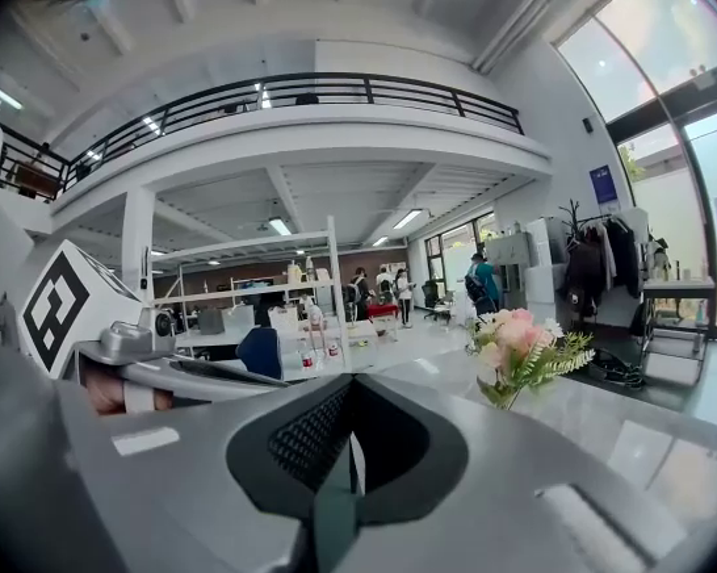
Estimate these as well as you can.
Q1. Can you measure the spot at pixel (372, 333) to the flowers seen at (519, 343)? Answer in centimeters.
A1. About 224.2 centimeters.

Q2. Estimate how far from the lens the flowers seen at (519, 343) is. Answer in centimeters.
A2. About 24.1 centimeters.

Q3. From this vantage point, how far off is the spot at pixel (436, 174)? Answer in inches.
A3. About 107.2 inches.

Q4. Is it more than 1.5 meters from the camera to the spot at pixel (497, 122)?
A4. Yes.

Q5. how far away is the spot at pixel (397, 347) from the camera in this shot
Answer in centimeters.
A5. About 373.8 centimeters.

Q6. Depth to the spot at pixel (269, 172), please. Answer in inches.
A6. About 73.7 inches.

